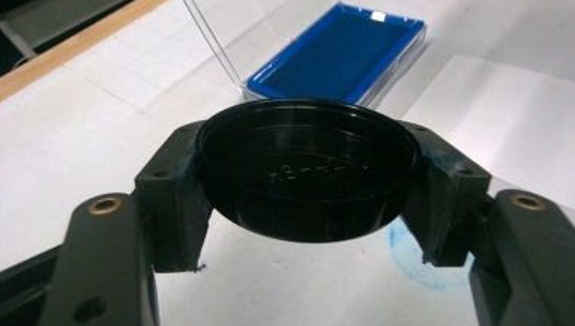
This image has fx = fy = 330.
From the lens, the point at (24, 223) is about 0.217 metres away.
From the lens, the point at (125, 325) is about 0.043 metres away.
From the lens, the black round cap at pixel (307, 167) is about 0.093 metres away.
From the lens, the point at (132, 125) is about 0.266 metres away.
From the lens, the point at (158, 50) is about 0.335 metres away.
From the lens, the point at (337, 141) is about 0.096 metres away.
